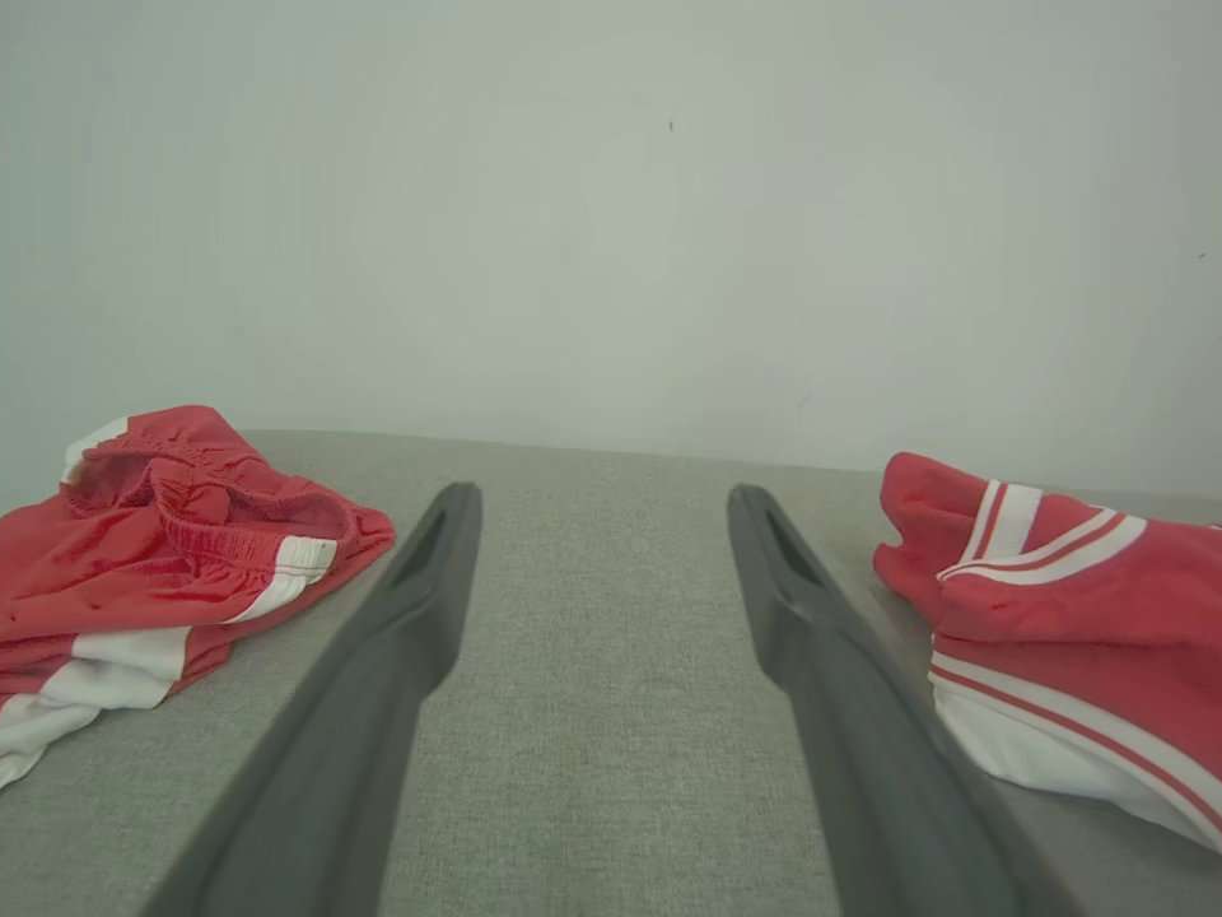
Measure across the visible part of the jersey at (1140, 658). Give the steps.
Real size ≈ 11.5 cm
Opposite edges: (1110, 802), (1170, 522)
Apparent size = √((1170 − 1110)² + (802 − 522)²) = 286 px
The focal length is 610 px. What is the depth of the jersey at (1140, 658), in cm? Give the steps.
Distance = focal length × real size / apparent size = 610 × 11.5 / 286 = 24.5 cm
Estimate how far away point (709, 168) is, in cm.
57.4
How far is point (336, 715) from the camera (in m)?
0.066
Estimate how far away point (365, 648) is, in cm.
7.4
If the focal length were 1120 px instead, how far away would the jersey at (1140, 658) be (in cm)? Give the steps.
Distance = focal length × real size / apparent size = 1120 × 11.5 / 286 = 45.0 cm
